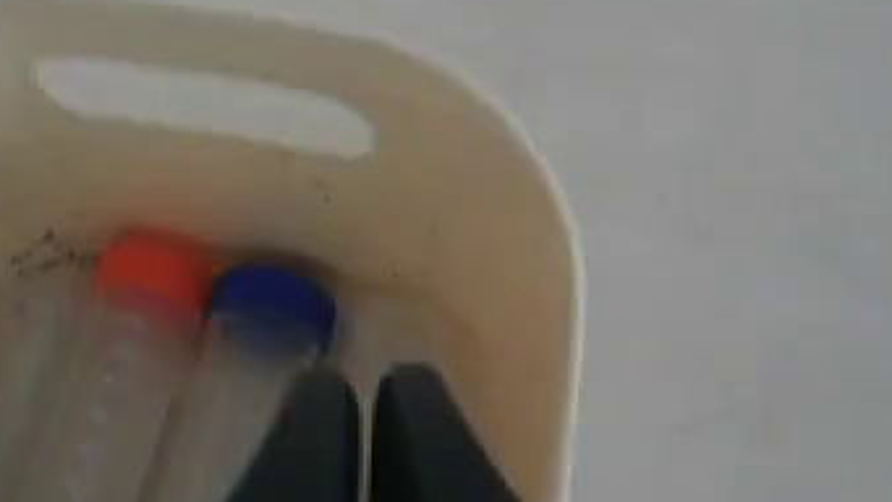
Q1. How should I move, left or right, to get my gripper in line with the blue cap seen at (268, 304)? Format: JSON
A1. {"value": "left"}

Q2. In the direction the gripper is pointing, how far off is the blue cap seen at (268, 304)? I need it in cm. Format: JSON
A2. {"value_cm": 20.4}

